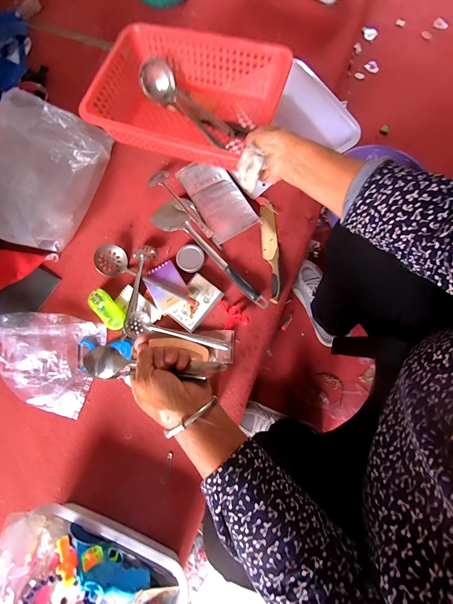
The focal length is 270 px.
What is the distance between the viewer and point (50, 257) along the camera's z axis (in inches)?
24.55

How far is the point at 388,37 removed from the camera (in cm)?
100.3

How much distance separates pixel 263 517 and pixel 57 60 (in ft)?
3.702

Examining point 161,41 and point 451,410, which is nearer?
point 451,410

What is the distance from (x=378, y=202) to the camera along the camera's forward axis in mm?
310

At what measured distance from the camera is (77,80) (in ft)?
2.416

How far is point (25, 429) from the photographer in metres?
0.544

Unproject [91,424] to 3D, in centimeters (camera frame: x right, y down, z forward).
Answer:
(-26.8, 24.4, 54.2)

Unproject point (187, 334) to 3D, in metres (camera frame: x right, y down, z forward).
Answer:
(-0.082, 0.067, 0.565)

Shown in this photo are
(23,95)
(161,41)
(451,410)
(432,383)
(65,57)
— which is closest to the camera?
(451,410)

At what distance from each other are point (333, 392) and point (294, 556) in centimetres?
53.1

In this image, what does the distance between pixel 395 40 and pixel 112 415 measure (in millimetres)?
1526

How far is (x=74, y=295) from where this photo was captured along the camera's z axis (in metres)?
0.605

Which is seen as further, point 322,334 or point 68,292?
point 322,334

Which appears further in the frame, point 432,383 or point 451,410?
point 432,383

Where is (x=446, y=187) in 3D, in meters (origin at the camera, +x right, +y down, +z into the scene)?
(0.222, -0.115, 0.275)

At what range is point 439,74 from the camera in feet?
3.173

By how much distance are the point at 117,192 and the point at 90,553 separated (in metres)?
0.717

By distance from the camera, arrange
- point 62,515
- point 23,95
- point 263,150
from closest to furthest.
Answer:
point 263,150, point 62,515, point 23,95

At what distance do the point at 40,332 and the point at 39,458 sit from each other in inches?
9.58

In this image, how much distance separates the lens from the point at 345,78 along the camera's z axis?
3.135 feet

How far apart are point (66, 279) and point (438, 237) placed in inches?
26.40

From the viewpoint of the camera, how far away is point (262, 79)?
51.3 centimetres
